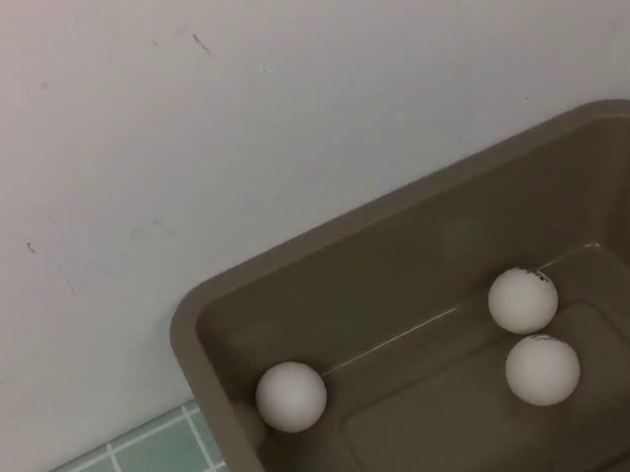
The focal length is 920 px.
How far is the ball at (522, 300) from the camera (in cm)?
52.6
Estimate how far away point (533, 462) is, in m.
0.51
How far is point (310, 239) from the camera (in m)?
0.49
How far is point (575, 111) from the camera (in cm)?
52.7
